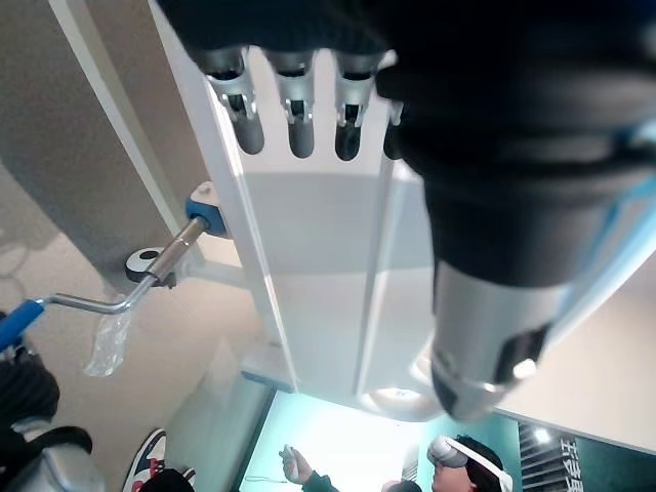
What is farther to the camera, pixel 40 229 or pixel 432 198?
pixel 40 229

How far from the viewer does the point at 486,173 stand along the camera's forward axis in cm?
5.4

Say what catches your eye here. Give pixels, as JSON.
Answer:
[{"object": "headset", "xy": [444, 450]}, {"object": "crank", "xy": [104, 305]}, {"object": "footboard", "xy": [309, 288]}]

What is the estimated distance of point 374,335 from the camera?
15.28 inches

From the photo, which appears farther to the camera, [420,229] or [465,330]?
[420,229]

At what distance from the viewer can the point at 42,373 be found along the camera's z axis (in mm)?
283

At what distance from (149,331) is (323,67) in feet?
2.827

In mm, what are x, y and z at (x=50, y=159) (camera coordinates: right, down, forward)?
(-489, -180, 551)

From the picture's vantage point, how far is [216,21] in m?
0.071

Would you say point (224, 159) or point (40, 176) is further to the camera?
point (40, 176)

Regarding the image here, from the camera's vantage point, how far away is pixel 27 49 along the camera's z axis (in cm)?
48.2

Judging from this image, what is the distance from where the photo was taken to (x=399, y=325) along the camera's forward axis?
1.167 feet

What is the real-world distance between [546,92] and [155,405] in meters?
1.126

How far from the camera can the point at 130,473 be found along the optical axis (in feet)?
2.962

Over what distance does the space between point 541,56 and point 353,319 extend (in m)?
0.344

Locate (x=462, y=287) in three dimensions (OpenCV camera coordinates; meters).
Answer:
(0.028, 0.005, 0.072)

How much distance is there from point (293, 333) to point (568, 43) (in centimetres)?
43.8

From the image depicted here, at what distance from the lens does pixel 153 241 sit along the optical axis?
77.4 cm
